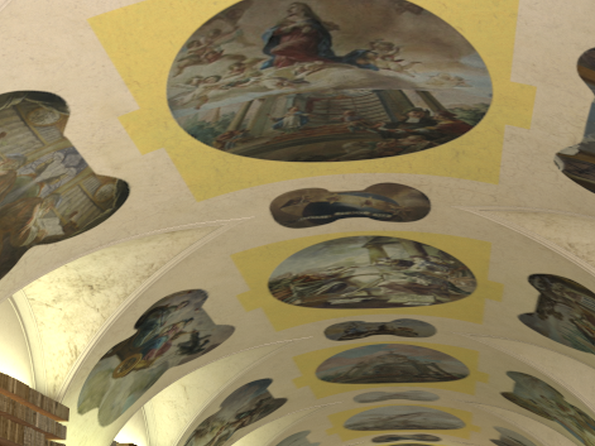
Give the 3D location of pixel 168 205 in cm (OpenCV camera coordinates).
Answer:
(-184, -25, 1587)

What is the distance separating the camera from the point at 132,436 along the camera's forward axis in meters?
24.8

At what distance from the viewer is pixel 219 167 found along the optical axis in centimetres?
1521

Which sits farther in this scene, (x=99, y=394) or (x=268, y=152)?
(x=99, y=394)

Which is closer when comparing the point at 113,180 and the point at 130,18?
the point at 130,18

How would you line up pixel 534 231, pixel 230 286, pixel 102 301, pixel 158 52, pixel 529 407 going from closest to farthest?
pixel 158 52
pixel 534 231
pixel 102 301
pixel 230 286
pixel 529 407

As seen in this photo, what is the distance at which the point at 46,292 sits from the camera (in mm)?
18066

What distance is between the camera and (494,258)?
18713 mm

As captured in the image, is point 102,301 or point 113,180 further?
point 102,301

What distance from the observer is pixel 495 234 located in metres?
17.6

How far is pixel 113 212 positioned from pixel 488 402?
17.8 m

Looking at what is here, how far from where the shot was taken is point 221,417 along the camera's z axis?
27521 mm

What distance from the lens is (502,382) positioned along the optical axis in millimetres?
27526

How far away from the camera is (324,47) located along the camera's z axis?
12433mm

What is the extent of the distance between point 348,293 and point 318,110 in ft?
27.3

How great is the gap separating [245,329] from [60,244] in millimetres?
7854

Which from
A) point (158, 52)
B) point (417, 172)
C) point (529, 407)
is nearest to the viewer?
point (158, 52)

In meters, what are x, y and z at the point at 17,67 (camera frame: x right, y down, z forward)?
(-2.89, -1.60, 11.43)

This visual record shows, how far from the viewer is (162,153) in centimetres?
1435

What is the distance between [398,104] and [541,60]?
87.2 inches

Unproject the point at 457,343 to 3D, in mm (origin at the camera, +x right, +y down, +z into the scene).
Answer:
(3535, 2660, 25034)

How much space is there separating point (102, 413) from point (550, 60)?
12.2 m

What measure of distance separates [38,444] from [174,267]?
139 inches
